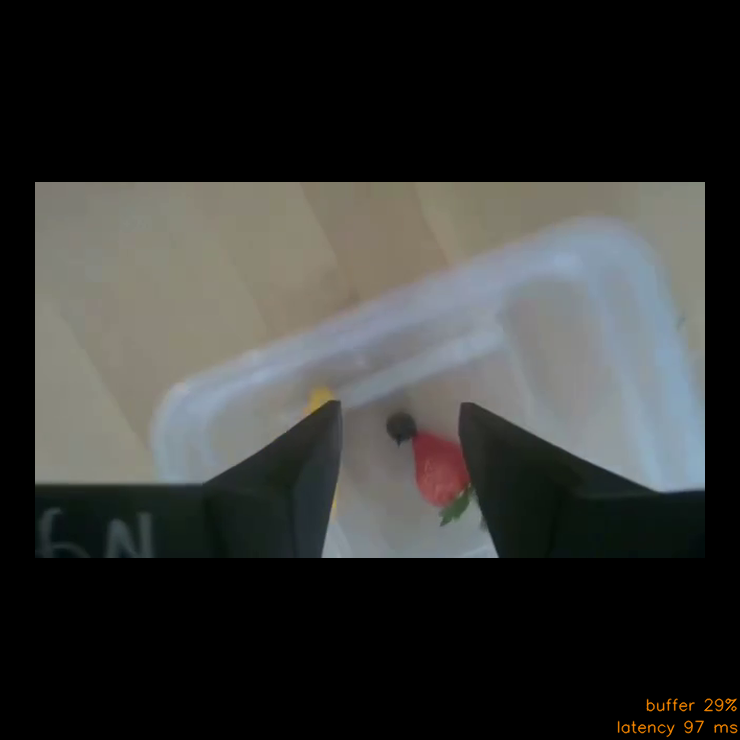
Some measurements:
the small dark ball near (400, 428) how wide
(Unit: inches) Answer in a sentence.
The small dark ball near (400, 428) is approximately 0.6 in in width.
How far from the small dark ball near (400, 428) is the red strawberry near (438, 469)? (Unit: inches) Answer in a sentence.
The Euclidean distance from the red strawberry near (438, 469) to the small dark ball near (400, 428) measures 1.1 in.
